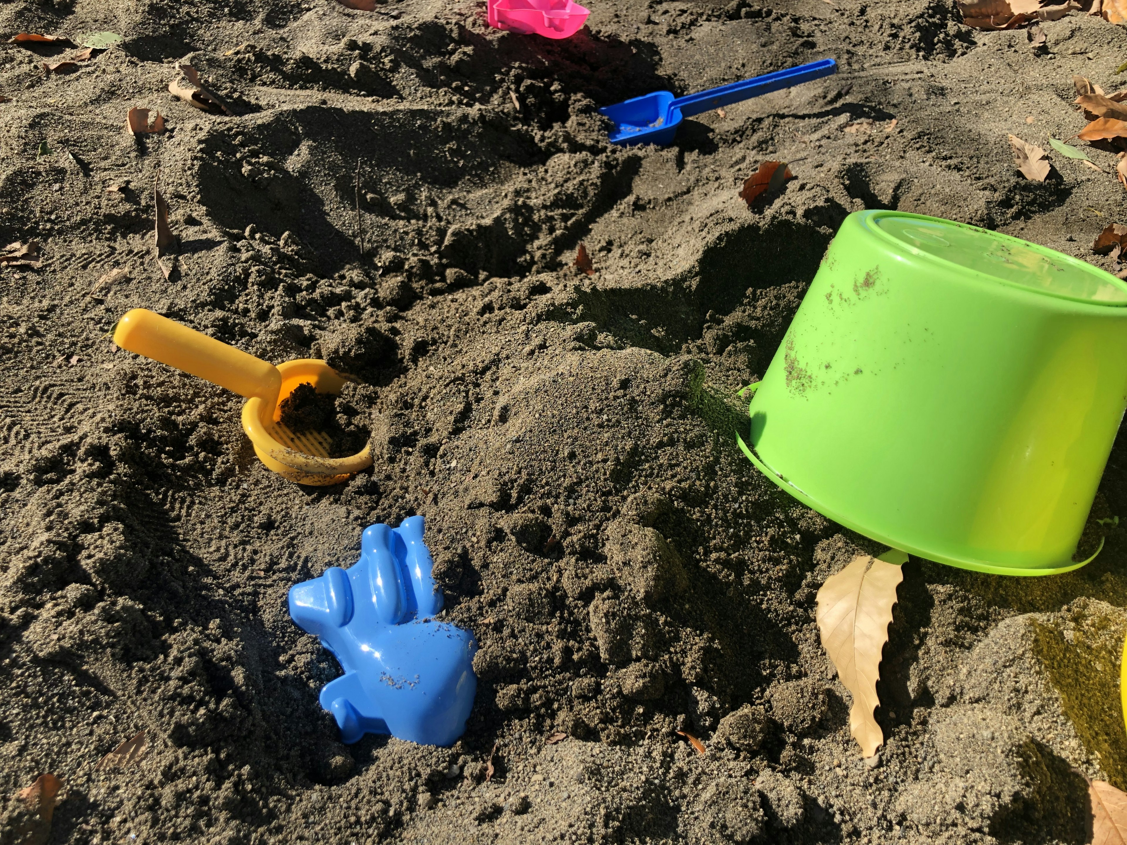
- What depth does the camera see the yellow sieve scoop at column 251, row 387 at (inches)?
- Roughly 21.4 in
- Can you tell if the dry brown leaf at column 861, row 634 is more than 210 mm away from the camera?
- Yes
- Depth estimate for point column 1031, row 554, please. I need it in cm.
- Roughly 47.9 cm
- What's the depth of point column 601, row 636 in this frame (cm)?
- Roughly 45.0 cm
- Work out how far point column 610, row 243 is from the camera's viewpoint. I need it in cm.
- Roughly 72.1 cm
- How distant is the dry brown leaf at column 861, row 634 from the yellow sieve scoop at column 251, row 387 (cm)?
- Roughly 35.4 cm
